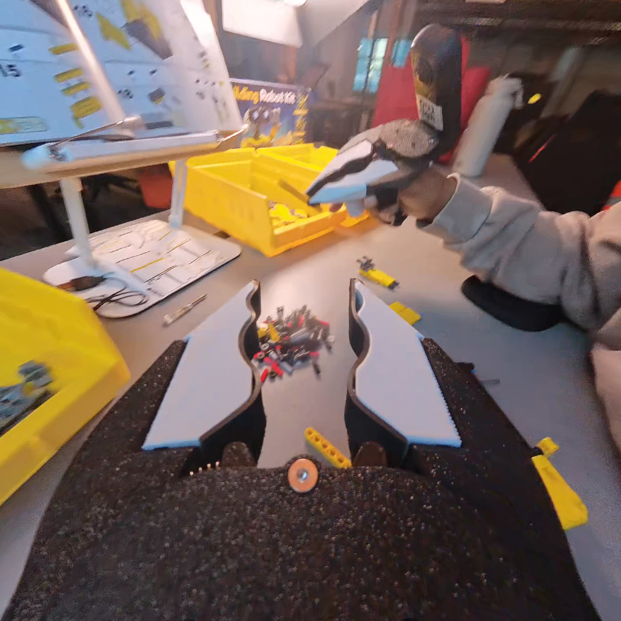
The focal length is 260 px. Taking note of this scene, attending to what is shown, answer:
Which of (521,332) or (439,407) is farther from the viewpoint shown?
(521,332)

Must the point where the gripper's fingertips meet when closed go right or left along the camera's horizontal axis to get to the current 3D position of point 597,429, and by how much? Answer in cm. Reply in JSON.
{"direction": "right", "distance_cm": 28.5}

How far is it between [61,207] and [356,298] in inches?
110.35

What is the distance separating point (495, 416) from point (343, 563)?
5.2 cm

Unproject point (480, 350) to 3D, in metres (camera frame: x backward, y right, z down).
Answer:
(-0.327, 0.213, 0.050)

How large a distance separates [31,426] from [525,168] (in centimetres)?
163.0

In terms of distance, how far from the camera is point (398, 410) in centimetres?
6.9

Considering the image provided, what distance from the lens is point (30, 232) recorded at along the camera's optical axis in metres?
1.765

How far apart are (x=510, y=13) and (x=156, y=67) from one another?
278.73 inches

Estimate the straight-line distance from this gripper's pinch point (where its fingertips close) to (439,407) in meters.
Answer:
0.098

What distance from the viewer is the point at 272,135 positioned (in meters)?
0.648

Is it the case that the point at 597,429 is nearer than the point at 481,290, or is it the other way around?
the point at 597,429

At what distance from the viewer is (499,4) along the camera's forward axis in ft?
14.196

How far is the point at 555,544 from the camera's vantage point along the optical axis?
1.84 inches

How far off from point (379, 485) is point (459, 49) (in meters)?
0.326

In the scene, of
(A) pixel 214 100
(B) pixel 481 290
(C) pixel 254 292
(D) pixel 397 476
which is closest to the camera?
(D) pixel 397 476

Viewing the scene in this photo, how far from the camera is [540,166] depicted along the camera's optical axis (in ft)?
3.532

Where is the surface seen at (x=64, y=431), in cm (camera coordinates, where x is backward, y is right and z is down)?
(-17.6, -16.6, 8.2)

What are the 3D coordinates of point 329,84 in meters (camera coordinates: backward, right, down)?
(-0.901, 0.065, -0.782)

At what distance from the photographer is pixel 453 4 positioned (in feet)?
14.691

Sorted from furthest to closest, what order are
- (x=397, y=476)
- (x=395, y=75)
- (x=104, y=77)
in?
(x=395, y=75) > (x=104, y=77) > (x=397, y=476)

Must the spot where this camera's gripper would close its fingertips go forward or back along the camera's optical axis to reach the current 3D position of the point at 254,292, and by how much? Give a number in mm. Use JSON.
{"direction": "back", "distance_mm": 30}

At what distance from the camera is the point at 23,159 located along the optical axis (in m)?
0.206

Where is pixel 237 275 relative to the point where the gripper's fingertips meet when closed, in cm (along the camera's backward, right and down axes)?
(-24.3, -11.1, -3.9)

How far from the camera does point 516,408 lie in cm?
26.8

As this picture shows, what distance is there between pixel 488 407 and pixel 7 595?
0.260m
